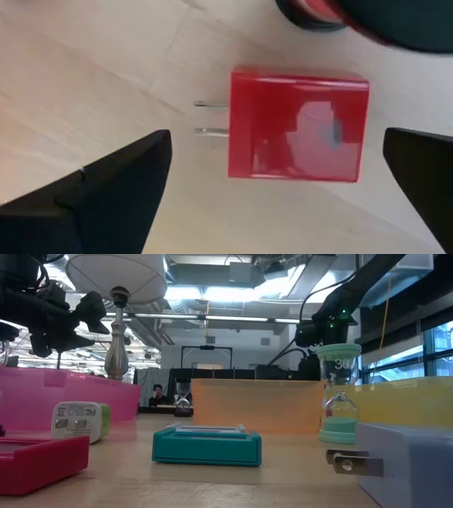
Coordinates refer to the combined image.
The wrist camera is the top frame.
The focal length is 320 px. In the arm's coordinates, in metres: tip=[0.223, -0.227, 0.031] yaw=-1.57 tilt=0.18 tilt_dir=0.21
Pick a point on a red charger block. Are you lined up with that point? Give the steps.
Red charger block: at (299, 124)
Going straight down, the gripper lands at: (278, 127)
Offset right in the image ≈ 0.008 m
Offset up in the image ≈ 0.002 m
Image right, in the arm's axes = (cos(yaw), sin(yaw)) = (cos(-1.57), sin(-1.57)) = (0.001, -1.000)
Image up, in the arm's axes = (-sin(yaw), cos(yaw)) = (1.000, 0.001)
Move = offset right × image right + offset up × image up = 0.008 × (0.001, -1.000) + 0.002 × (1.000, 0.001) = (0.002, -0.008) m
Goal = tip + move = (0.223, -0.227) + (0.002, -0.008) = (0.225, -0.235) m
Distance to move = √(0.002² + (-0.008)²) = 0.008 m
Lined up (within 0.02 m)? 0.008 < 0.02, so yes
